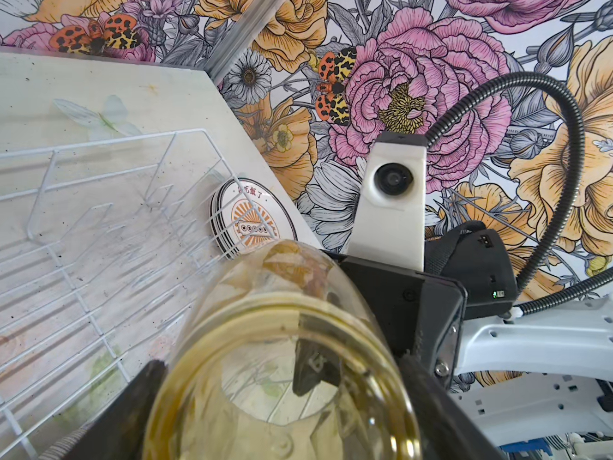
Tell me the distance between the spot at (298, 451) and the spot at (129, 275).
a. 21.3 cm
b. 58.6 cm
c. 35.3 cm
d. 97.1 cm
c. 35.3 cm
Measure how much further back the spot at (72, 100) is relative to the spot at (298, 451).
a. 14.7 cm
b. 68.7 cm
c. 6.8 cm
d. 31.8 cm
d. 31.8 cm
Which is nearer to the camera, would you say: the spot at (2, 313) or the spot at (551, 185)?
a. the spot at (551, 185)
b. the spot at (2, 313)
b. the spot at (2, 313)
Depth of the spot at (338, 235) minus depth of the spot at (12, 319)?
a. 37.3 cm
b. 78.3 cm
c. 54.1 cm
c. 54.1 cm
